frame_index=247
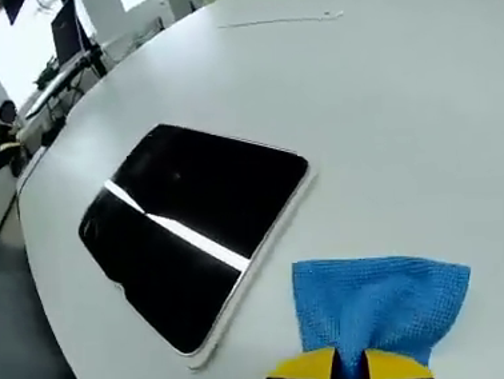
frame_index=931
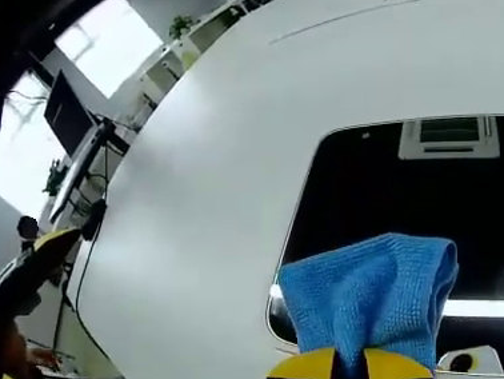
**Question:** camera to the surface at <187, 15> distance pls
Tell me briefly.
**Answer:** Depth: 458.3 cm.

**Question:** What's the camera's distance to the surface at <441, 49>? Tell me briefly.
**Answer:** It's roughly 21.3 cm from the lens.

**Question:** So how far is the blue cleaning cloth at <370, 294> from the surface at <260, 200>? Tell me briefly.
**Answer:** 14.7 cm

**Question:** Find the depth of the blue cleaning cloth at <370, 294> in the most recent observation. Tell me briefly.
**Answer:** 9.8 cm or so.

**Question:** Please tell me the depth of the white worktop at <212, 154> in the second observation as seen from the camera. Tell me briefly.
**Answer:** About 34.4 cm.

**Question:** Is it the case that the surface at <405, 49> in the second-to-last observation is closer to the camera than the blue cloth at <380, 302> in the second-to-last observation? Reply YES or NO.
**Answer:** NO

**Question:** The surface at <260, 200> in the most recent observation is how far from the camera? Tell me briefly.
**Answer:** It's 23.7 cm away.

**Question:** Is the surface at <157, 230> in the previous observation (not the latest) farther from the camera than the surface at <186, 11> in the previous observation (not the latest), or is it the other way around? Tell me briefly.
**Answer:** The farther one is the surface at <186, 11> in the previous observation (not the latest).

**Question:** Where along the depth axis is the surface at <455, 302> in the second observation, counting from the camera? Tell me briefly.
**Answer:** It's roughly 10.0 cm from the lens.

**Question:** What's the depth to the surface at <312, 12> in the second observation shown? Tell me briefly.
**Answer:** The depth is 50.7 cm.

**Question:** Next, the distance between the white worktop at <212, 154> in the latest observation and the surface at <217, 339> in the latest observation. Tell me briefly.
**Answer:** approx 21.9 cm

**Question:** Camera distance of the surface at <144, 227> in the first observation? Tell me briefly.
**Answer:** Close to 22.9 cm.

